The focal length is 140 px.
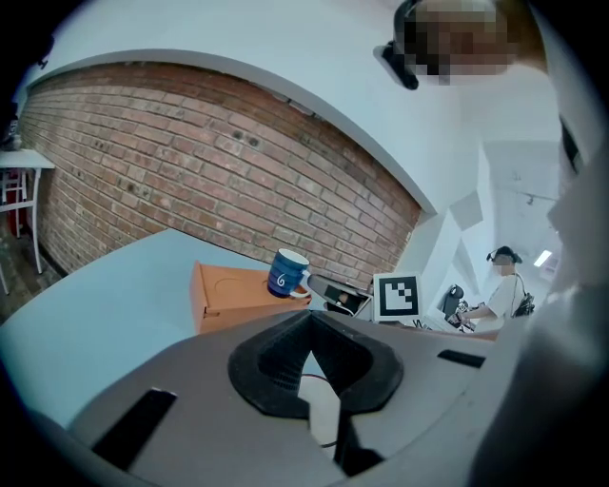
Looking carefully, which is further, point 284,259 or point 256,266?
point 256,266

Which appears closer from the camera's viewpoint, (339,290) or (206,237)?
(339,290)

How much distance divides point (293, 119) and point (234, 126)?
24.0 centimetres

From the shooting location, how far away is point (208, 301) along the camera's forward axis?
0.181 meters

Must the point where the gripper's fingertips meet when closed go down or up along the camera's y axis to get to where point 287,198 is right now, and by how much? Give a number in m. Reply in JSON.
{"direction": "up", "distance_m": 0.237}

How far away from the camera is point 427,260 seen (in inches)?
27.95

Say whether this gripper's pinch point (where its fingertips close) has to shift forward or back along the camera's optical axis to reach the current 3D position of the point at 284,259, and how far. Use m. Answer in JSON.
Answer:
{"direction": "forward", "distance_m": 0.163}

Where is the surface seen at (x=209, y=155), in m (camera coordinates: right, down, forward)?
(-0.367, -0.334, 0.438)

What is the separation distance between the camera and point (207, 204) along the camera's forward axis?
485 mm

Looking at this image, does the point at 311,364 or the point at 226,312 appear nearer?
the point at 226,312

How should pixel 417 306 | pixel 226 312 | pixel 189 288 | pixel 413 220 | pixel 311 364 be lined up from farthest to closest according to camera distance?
pixel 413 220 → pixel 189 288 → pixel 311 364 → pixel 226 312 → pixel 417 306

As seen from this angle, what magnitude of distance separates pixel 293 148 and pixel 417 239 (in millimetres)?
911

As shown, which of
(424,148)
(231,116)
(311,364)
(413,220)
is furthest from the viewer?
(413,220)

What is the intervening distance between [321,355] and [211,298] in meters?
0.187

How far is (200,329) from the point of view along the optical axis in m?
0.166

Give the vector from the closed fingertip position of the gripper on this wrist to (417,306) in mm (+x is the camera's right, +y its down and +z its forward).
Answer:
(136, 30, 41)

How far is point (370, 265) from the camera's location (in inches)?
31.82

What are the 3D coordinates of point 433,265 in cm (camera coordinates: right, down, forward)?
(80.6, 14.6, 73.2)

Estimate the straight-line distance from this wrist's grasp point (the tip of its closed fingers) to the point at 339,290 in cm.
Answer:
12.8

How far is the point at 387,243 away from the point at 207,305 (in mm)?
903

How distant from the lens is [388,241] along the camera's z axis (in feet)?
2.642

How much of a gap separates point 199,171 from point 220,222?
0.216 meters

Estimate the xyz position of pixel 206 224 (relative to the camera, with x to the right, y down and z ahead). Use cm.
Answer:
(-39.7, -7.1, 50.2)

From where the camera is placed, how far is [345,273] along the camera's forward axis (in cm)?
76.3

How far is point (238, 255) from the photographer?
0.560 metres

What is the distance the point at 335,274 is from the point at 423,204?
698 millimetres

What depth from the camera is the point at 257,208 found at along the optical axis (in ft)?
1.800
